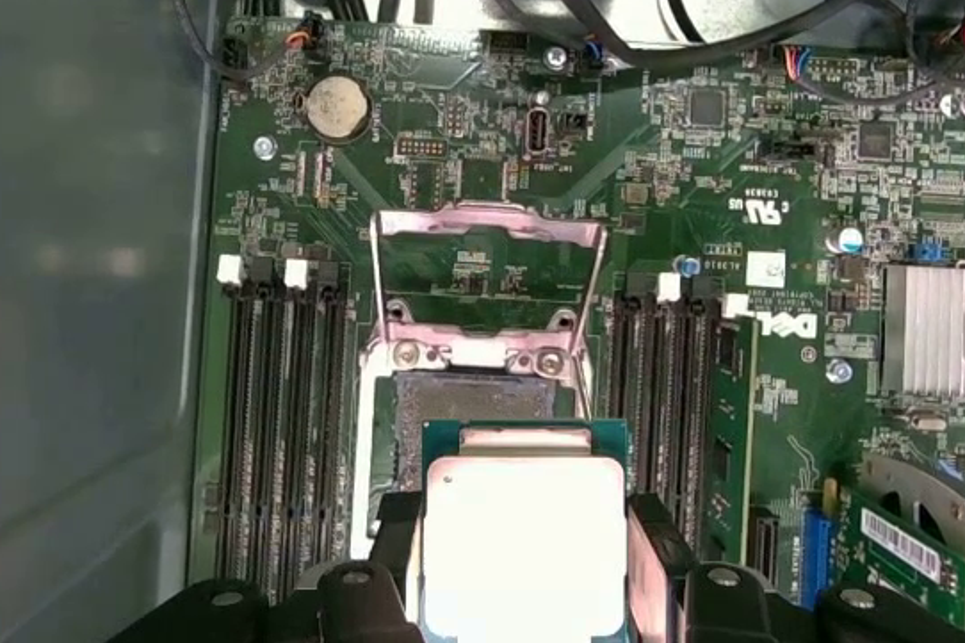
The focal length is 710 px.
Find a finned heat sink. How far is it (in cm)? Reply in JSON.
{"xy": [958, 328], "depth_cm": 22.4}
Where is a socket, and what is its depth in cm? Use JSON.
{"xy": [463, 405], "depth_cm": 22.6}
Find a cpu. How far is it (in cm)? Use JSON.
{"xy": [511, 529], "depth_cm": 14.6}
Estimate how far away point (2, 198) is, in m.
0.133
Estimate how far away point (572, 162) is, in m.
0.235
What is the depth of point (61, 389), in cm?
15.7
